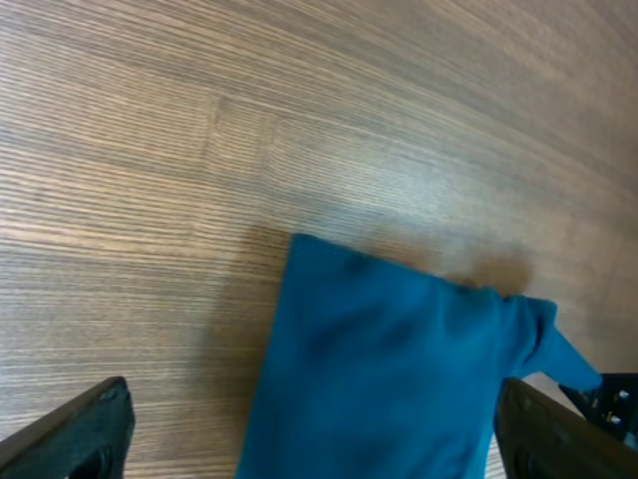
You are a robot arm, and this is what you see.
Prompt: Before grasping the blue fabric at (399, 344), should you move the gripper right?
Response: yes

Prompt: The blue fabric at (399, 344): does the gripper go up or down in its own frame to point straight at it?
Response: down

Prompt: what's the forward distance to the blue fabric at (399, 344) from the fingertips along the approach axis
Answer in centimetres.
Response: 16.9

